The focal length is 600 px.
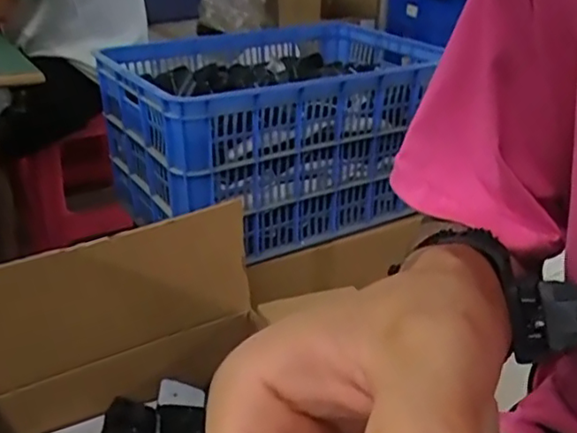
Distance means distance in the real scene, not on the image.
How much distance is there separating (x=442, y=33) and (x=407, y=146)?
2.310m

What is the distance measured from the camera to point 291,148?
0.954 m

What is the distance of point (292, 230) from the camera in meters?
1.027

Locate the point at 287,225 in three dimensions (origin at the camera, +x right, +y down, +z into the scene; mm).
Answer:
(-2, 16, 1014)

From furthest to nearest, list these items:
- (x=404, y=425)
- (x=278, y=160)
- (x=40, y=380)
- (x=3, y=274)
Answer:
1. (x=278, y=160)
2. (x=40, y=380)
3. (x=3, y=274)
4. (x=404, y=425)

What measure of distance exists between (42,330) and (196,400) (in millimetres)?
238

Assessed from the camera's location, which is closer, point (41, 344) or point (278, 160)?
point (41, 344)

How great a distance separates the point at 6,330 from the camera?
712 millimetres

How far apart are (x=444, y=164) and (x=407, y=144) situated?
0.029m

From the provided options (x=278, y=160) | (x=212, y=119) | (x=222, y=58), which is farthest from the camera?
(x=222, y=58)

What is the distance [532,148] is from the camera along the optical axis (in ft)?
1.053

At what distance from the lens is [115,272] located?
74.5 centimetres

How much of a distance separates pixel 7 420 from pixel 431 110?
0.672 metres

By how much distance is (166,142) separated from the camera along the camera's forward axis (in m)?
0.896

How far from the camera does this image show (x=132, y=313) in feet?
2.595

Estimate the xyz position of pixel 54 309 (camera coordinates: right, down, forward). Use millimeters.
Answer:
(-285, 113, 727)

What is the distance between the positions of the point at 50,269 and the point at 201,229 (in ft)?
0.641

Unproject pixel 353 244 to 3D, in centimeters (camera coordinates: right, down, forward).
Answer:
(11.8, 5.1, 109.5)

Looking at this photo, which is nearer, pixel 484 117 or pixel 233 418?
pixel 233 418

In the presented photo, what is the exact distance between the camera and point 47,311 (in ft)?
2.372

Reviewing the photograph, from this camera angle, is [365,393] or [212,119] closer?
[365,393]

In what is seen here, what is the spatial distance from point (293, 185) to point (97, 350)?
15.75 inches

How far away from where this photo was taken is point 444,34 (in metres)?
2.504
